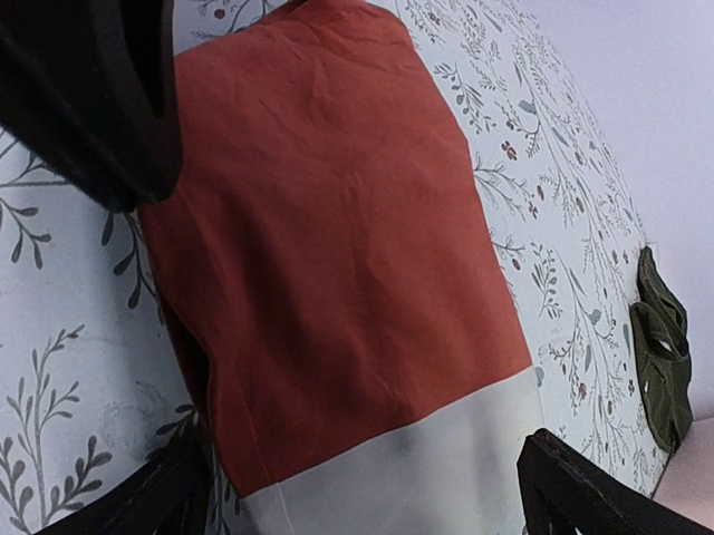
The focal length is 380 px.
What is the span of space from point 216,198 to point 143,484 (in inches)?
3.32

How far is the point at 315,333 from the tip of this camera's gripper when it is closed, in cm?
4.4

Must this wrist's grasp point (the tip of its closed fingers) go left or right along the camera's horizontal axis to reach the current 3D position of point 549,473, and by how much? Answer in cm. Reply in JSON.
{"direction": "right", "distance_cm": 4.6}

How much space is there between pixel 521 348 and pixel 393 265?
8.5cm

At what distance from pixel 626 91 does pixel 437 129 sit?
0.431 meters

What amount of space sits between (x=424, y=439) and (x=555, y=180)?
238 millimetres

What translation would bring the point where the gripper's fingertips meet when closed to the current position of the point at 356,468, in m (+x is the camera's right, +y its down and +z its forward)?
(-0.002, 0.019, 0.027)

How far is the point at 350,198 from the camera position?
0.147 meters

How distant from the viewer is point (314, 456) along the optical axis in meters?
0.114

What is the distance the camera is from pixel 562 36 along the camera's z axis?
45.4 centimetres

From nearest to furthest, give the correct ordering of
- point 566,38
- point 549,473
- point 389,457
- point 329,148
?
point 549,473 → point 389,457 → point 329,148 → point 566,38

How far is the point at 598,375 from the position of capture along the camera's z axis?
234 millimetres

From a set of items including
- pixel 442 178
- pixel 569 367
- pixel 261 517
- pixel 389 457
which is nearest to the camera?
pixel 261 517

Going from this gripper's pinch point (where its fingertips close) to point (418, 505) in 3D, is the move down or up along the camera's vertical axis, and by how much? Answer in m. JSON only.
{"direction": "down", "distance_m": 0.042}

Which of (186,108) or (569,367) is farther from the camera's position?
(569,367)

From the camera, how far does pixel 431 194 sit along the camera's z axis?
0.173 metres

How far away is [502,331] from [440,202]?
69mm

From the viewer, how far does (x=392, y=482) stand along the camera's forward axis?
125 millimetres

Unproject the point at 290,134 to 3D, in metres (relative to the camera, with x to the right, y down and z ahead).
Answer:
(-0.026, -0.050, 0.140)

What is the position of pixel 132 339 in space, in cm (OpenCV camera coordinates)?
(-6.6, 2.2, 9.6)

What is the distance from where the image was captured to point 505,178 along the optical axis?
230 millimetres

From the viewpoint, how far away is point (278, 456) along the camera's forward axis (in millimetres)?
107

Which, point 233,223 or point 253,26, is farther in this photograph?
point 253,26

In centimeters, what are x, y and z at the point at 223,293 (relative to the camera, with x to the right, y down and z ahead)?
(-4.0, 0.9, 10.7)

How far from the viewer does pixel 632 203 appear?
0.423m

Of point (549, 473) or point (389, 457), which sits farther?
point (389, 457)

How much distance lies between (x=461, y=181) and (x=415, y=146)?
0.031 metres
